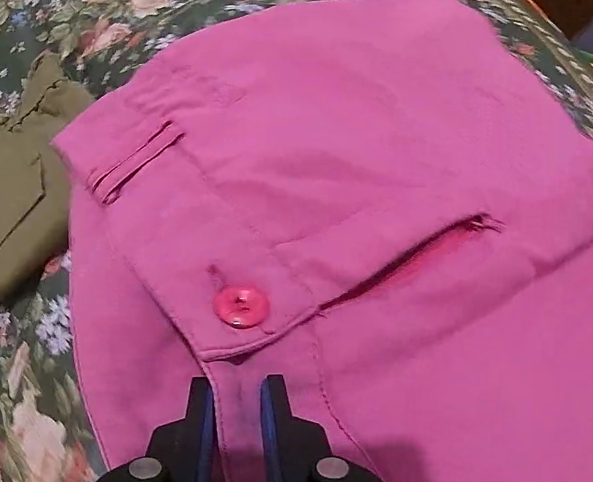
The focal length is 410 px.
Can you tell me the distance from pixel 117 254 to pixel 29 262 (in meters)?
0.111

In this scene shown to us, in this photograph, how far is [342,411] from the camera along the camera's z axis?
0.371 ft

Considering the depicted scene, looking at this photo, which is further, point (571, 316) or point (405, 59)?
point (405, 59)

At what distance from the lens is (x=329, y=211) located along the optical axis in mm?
156

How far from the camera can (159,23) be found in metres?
0.262

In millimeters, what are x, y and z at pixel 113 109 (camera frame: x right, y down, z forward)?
(-89, -69, 185)

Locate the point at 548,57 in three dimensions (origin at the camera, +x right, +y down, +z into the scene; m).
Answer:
(0.252, -0.184, 0.317)

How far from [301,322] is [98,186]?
0.343 ft

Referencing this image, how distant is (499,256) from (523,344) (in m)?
0.036

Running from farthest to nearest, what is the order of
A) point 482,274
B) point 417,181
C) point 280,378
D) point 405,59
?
1. point 405,59
2. point 417,181
3. point 482,274
4. point 280,378

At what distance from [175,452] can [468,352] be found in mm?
105

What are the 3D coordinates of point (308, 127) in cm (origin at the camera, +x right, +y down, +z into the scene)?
(0.6, -5.1, 18.0)

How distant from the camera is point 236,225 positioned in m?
0.147

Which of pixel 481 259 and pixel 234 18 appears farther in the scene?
pixel 234 18

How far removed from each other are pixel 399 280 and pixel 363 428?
0.176 ft

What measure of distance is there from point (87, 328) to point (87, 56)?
326 millimetres

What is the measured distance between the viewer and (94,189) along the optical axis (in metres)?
0.160

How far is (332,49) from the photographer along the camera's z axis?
0.214 m

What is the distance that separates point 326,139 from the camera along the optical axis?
6.98 inches

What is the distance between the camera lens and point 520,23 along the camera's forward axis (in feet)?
1.116

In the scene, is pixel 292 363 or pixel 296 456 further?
pixel 292 363

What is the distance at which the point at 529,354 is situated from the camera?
5.41 inches

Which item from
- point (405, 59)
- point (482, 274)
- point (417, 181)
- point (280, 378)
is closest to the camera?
point (280, 378)
